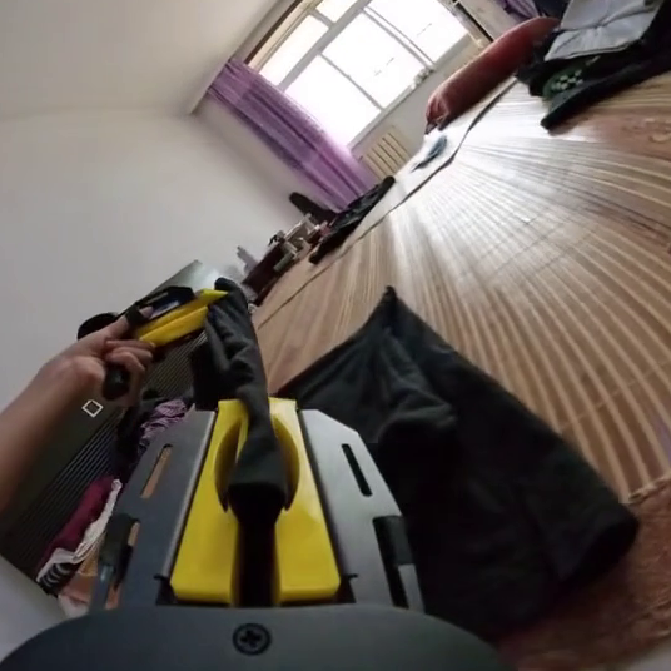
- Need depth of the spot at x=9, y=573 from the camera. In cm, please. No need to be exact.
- 81 cm
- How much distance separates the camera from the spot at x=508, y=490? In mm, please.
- 206 mm
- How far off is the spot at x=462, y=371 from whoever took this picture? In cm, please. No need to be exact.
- 33 cm
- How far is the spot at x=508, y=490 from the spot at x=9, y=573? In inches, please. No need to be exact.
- 70 in
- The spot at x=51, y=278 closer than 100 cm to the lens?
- Nope
